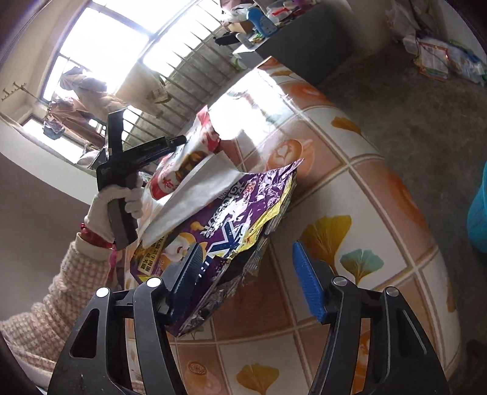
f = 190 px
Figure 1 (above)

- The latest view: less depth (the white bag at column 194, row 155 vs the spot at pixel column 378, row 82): the white bag at column 194, row 155
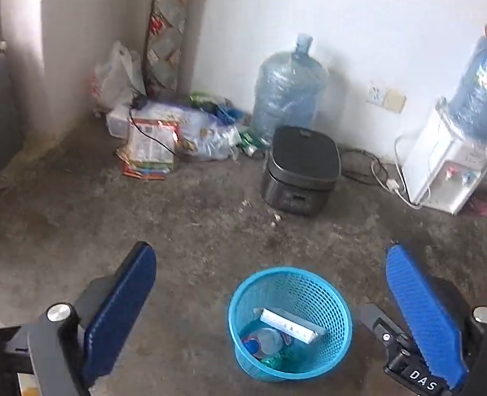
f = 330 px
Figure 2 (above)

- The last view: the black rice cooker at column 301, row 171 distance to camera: 969 millimeters
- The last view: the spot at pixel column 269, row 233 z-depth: 1034 millimeters
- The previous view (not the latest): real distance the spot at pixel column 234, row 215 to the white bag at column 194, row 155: 141 millimeters
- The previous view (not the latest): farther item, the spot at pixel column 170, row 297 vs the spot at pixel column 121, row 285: the spot at pixel column 121, row 285
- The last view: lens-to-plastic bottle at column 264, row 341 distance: 635 millimeters
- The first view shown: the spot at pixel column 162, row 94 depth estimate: 1716 millimeters
